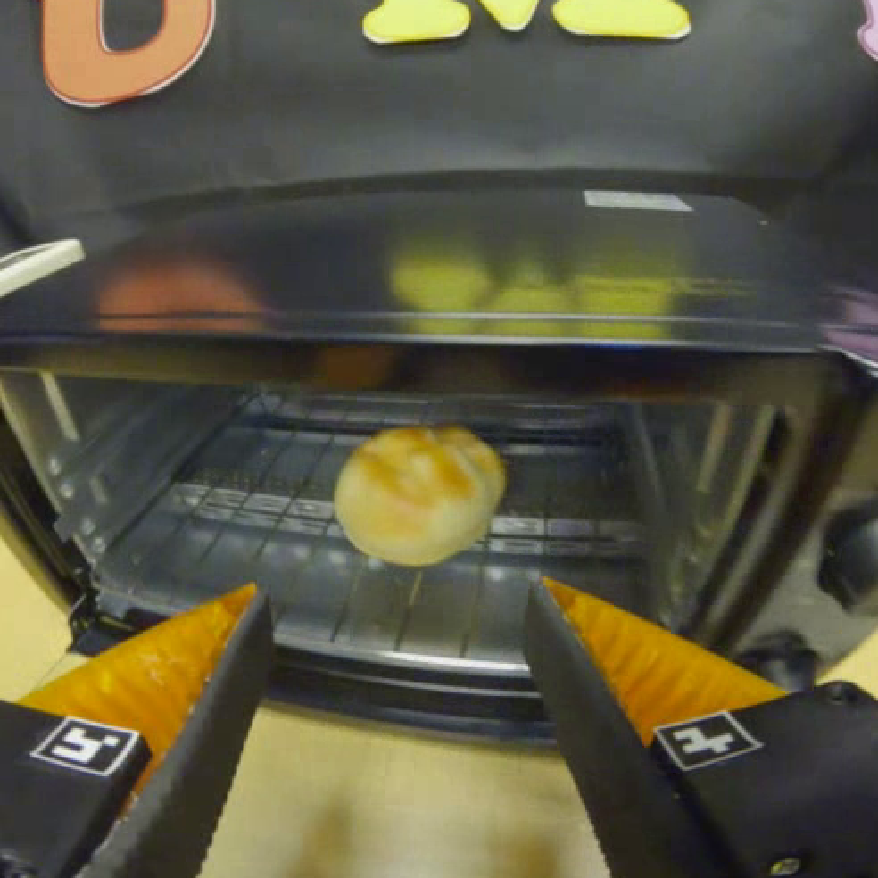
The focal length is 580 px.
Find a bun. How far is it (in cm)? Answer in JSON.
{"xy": [422, 480], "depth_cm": 23.1}
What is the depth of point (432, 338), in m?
0.116
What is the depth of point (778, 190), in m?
0.497
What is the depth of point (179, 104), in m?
0.610
